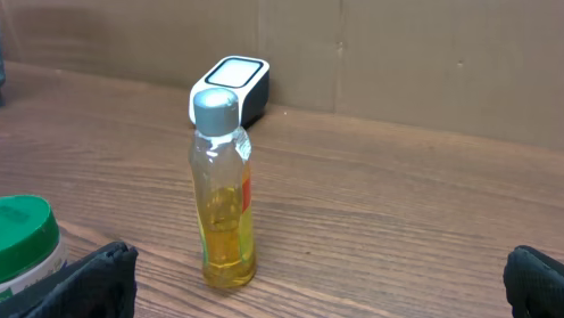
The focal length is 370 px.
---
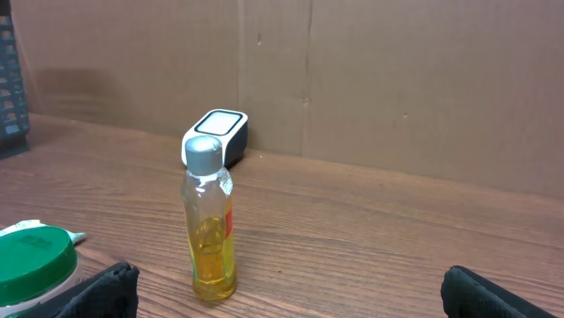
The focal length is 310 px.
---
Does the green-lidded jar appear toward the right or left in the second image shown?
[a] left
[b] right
[a] left
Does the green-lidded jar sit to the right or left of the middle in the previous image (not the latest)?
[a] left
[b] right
[a] left
